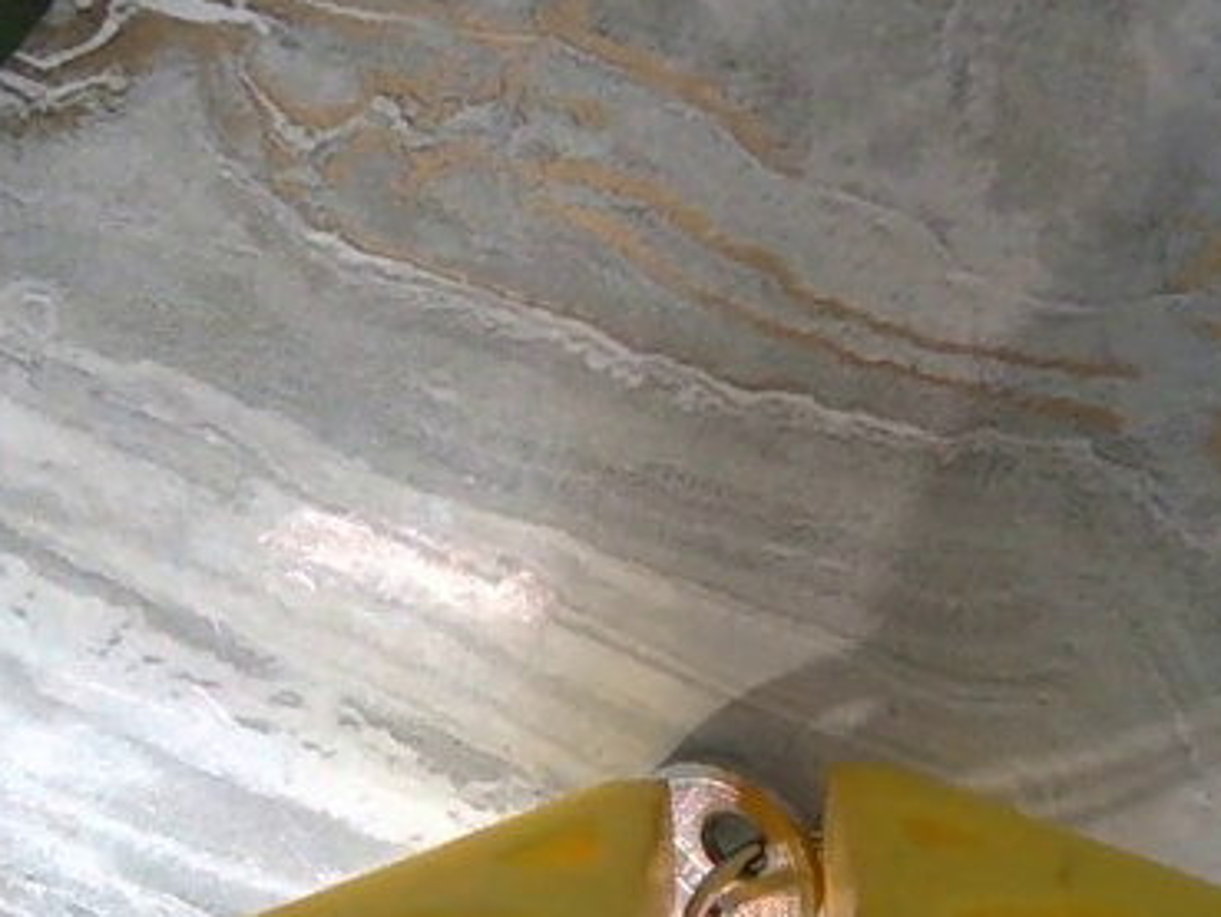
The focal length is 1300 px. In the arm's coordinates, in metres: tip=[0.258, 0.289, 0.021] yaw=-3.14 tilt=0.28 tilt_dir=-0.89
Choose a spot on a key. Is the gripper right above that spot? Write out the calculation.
Key: pixel (742, 878)
Where the gripper would land: (766, 790)
Offset right in the image ≈ -0.002 m
Offset up in the image ≈ -0.008 m
Image right, in the arm's axes = (cos(yaw), sin(yaw)) = (cos(-3.14), sin(-3.14)) = (-1.000, -0.002)
Image up, in the arm's axes = (-sin(yaw), cos(yaw)) = (0.002, -1.000)
Move = offset right × image right + offset up × image up = -0.002 × (-1.000, -0.002) + (-0.008) × (0.002, -1.000) = (0.002, 0.008) m
New position = tip + move = (0.258, 0.289) + (0.002, 0.008) = (0.260, 0.297) m
Distance to move = √(0.002² + 0.008²) = 0.008 m
Lined up (within 0.02 m)? 0.008 < 0.02, so yes
